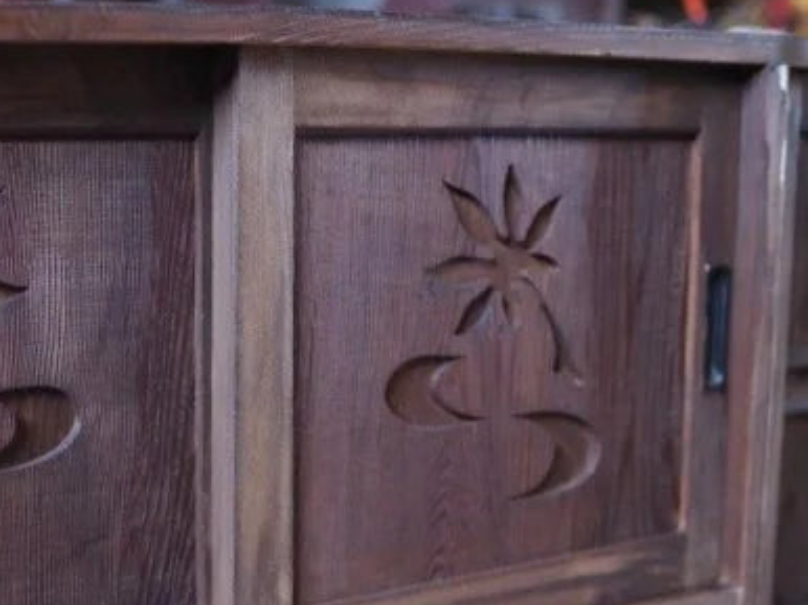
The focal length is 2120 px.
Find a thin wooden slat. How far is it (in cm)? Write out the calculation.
Location: (497, 97)
Edge pixels: (300, 93), (727, 97)
Span in the image = sqrt((727 - 300)^2 + (97 - 93)^2) = 427 px
Physical span ≈ 27.1 cm
Distance = focal length * physical span / span in the image = 2120 * 27.1 / 427 = 134.5 cm
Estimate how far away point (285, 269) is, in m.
1.269
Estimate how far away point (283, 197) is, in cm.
126.2
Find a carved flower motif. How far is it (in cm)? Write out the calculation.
Location: (503, 262)
Edge pixels: (467, 191), (553, 369)
Span in the image = sqrt((553 - 467)^2 + (369 - 191)^2) = 198 px
Physical span ≈ 12.8 cm
Distance = focal length * physical span / span in the image = 2120 * 12.8 / 198 = 137.1 cm
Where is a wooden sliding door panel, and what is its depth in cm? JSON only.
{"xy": [499, 348], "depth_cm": 138.0}
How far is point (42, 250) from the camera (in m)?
1.215
